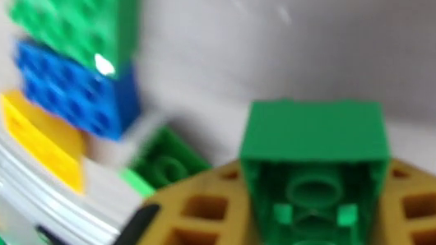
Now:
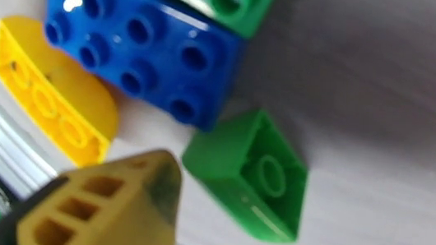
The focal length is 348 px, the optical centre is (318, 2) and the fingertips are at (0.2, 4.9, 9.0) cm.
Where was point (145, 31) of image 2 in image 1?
[64, 83]
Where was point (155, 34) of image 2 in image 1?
[69, 84]
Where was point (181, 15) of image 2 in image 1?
[76, 68]
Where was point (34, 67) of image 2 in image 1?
[26, 120]
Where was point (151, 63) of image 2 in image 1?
[75, 103]
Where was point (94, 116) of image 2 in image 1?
[67, 146]
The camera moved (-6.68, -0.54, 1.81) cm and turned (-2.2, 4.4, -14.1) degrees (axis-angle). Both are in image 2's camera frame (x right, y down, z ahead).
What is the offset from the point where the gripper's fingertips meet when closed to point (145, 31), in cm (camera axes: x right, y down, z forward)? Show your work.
Match in image 1: (64, 83)
Lens distortion: too large to triangulate
Depth ≈ 7.9 cm
Right of the camera ≈ -4.4 cm
Down from the camera ≈ 0.7 cm
From the fingertips = (right, down, depth) - fingertips = (-4.4, 0.7, 7.9) - (0.2, 4.9, 9.0) = (-4.6, -4.2, -1.1) cm
Between the fingers? no
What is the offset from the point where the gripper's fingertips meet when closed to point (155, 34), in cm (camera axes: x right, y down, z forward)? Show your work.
Match in image 1: (69, 84)
Lens distortion: too large to triangulate
Depth ≈ 7.5 cm
Right of the camera ≈ -3.8 cm
Down from the camera ≈ 0.8 cm
From the fingertips = (right, down, depth) - fingertips = (-3.8, 0.8, 7.5) - (0.2, 4.9, 9.0) = (-4.0, -4.1, -1.5) cm
Between the fingers? no
